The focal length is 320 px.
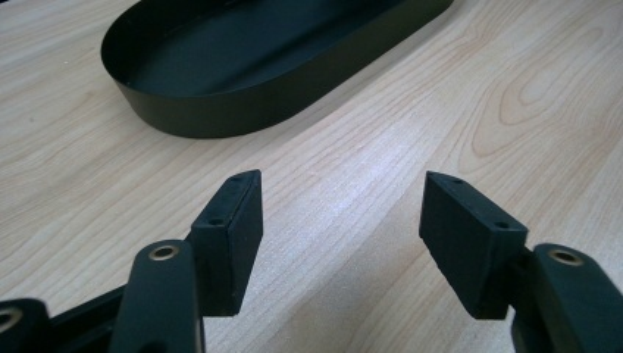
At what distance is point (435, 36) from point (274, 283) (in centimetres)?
20.3

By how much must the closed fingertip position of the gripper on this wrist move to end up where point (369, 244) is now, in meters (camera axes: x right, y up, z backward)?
(0.016, -0.022, -0.026)

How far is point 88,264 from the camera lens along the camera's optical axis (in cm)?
14.5

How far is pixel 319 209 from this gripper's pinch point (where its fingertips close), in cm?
4.0

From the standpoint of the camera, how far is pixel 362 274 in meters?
0.132

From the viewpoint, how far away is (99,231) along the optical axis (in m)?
0.155

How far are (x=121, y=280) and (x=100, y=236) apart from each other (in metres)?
0.029

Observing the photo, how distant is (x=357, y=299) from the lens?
0.127 metres

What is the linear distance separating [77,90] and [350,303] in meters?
0.236

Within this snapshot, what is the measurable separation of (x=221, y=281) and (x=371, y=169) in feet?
0.355

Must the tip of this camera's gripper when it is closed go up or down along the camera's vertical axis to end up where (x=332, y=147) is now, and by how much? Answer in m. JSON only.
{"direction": "up", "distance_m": 0.023}

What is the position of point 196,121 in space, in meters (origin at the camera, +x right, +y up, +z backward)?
(-0.063, 0.030, -0.174)

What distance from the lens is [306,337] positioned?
4.73 inches

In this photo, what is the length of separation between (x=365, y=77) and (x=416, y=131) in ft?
0.184

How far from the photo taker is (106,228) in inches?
6.13

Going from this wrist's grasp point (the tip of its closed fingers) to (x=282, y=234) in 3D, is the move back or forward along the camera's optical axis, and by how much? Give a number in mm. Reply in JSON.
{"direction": "forward", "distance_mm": 33}

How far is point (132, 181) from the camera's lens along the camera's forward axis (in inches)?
6.76

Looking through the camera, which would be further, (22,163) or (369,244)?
(22,163)

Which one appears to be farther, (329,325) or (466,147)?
(466,147)

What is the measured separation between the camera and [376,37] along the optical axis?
0.671 feet

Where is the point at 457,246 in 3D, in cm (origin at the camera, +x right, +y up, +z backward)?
(3.7, -1.8, -8.1)

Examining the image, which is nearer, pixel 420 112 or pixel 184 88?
pixel 420 112

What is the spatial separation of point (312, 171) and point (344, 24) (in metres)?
0.141

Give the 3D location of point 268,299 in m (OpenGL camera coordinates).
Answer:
(-0.018, -0.050, -0.130)

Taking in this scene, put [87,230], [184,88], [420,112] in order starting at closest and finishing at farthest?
[87,230], [420,112], [184,88]

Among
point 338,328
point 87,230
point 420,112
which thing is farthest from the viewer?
point 420,112

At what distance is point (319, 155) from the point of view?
0.564 feet
